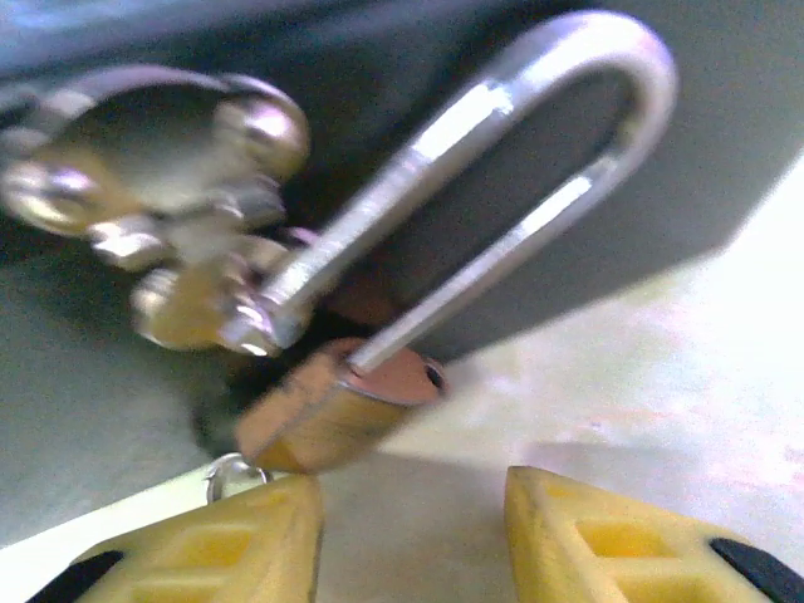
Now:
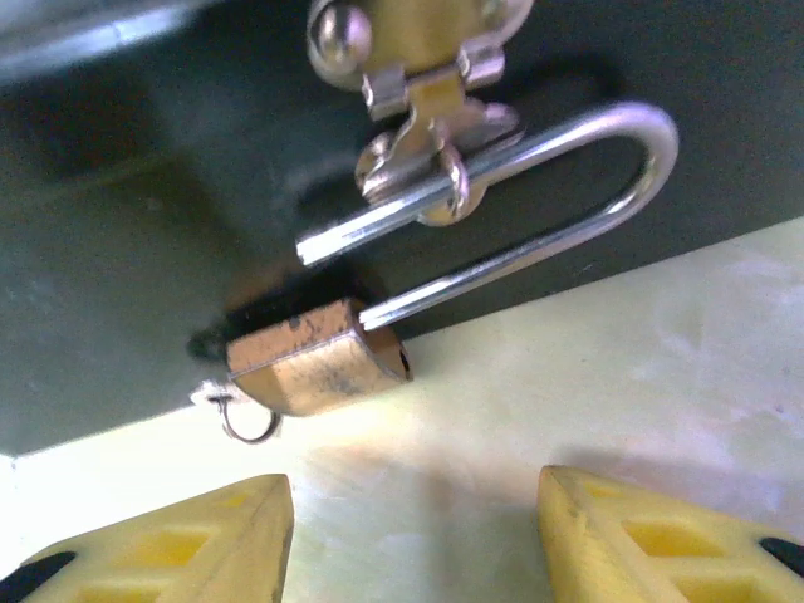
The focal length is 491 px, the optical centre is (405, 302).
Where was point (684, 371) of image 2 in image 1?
[509, 409]
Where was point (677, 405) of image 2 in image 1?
[510, 445]
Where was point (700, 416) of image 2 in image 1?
[532, 450]
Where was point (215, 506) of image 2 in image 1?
on the gripper
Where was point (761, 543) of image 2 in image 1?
on the gripper
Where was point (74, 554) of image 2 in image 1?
on the gripper
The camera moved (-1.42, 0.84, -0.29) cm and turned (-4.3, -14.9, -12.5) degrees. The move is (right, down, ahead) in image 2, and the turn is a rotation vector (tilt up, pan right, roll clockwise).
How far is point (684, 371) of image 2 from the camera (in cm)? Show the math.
In image 1: (509, 409)
Lens distortion: small
Corrected for the turn = (509, 409) rotated by (4.3, 14.9, 12.5) degrees = (625, 415)
Disparity in x = 625 − 684 = -59 px
Pixels from centre = 625 − 405 = 220 px
Depth = (focal length × move right − pixels from centre × move ahead) ÷ disparity = (491 × (-1.42) − 220 × (-0.29)) ÷ (-59) = (-697.22 − (-63.8)) ÷ (-59) = -633.42 ÷ (-59) = 10.7 cm
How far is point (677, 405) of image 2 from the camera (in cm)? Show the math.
In image 1: (510, 445)
Lens distortion: small
Corrected for the turn = (510, 445) rotated by (4.3, 14.9, 12.5) degrees = (616, 451)
Disparity in x = 616 − 677 = -61 px
Pixels from centre = 616 − 405 = 211 px
Depth = (focal length × move right − pixels from centre × move ahead) ÷ disparity = (491 × (-1.42) − 211 × (-0.29)) ÷ (-61) = (-697.22 − (-61.19)) ÷ (-61) = -636.03 ÷ (-61) = 10.4 cm
